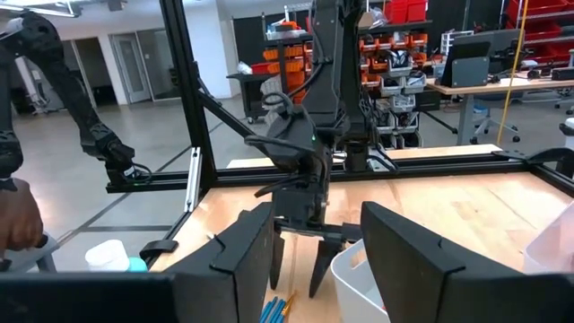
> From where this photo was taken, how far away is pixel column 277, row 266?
0.39 m
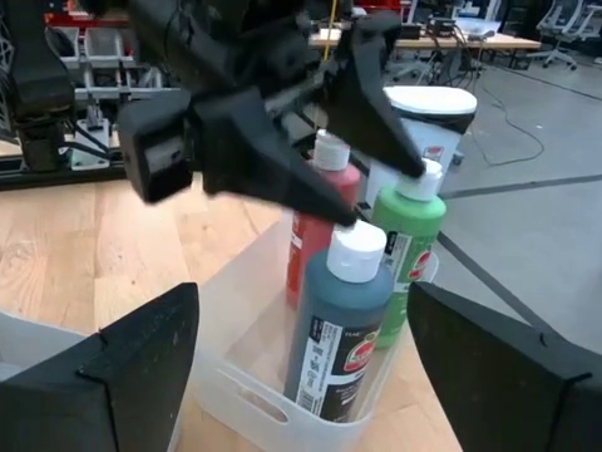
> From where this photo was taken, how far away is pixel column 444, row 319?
0.09 m
